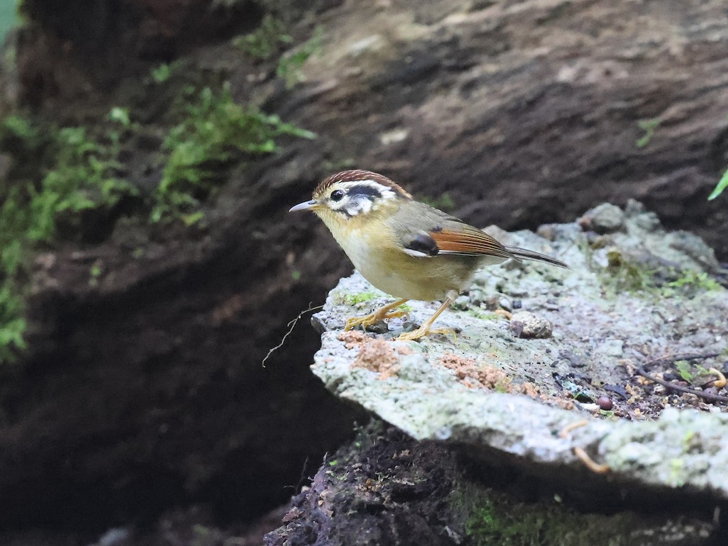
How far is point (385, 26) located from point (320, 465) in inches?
126

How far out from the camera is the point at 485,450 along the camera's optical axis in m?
2.08

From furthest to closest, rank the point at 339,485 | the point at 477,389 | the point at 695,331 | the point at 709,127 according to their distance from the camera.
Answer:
the point at 709,127, the point at 695,331, the point at 339,485, the point at 477,389

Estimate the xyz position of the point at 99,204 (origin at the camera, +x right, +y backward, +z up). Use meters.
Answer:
(-1.97, -5.06, 0.51)

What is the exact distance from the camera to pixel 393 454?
2.97 meters

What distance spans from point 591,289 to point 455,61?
6.43 ft

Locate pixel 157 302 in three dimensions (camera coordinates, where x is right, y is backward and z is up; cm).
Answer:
(-157, -515, -22)

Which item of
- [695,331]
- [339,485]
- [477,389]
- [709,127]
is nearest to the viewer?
[477,389]

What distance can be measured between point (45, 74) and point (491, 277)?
394 cm

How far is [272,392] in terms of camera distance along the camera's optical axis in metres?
5.32

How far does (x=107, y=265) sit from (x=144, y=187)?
0.64 meters

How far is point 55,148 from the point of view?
214 inches

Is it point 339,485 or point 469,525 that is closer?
point 469,525

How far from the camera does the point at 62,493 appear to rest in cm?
591

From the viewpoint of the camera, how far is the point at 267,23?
16.7 feet

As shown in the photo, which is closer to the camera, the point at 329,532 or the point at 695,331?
the point at 329,532

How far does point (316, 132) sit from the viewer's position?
494 cm

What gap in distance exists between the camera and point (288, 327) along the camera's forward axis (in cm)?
468

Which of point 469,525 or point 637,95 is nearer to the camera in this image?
point 469,525

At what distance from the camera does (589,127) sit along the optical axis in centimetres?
481

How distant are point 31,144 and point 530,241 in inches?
157

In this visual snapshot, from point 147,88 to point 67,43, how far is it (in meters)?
0.74

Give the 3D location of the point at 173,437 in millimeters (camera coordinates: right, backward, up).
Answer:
(-1588, -5663, -1375)
